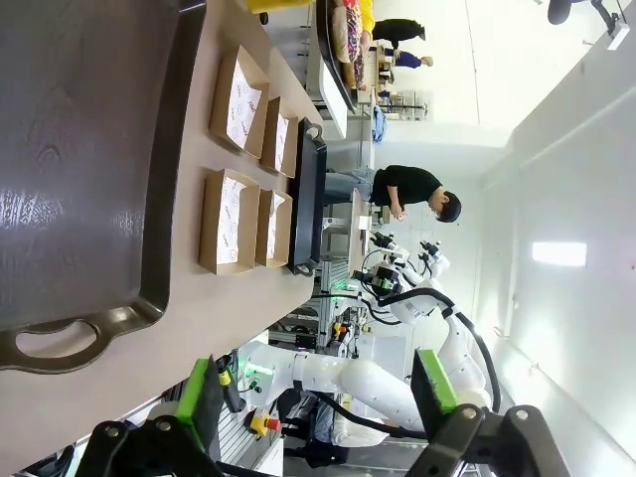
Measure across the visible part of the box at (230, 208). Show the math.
Actual size ≈ 15.7 cm
Opposite edges: (225, 275), (233, 171)
Size in pixels = √((233 - 225)² + (275 - 171)²) = 104 px
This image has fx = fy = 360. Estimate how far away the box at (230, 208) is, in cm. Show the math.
Depth = focal length × actual size / size in pixels = 360 × 15.7 / 104 = 54.3 cm
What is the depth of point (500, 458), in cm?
8.6
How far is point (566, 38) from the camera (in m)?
3.295
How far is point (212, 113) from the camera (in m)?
0.465
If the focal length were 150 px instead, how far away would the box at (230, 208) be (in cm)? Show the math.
Depth = focal length × actual size / size in pixels = 150 × 15.7 / 104 = 22.6 cm
